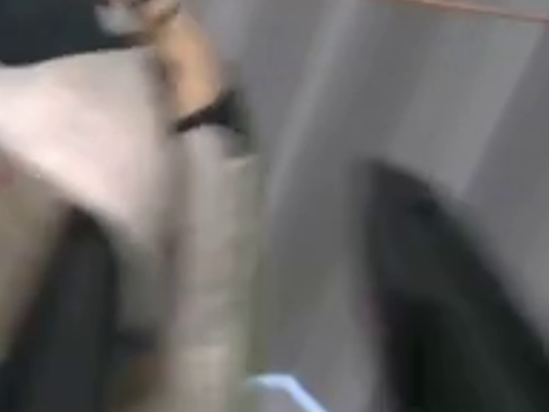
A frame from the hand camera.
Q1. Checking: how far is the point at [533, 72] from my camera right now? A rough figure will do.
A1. 122 centimeters.

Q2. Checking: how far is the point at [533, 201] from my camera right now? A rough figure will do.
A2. 128 centimeters.

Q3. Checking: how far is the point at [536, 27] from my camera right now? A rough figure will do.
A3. 120 centimeters.

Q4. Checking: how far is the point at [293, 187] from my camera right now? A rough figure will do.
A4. 143 centimeters.

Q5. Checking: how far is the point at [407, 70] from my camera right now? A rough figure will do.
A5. 131 centimeters.

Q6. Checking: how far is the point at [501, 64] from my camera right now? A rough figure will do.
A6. 124 centimeters.

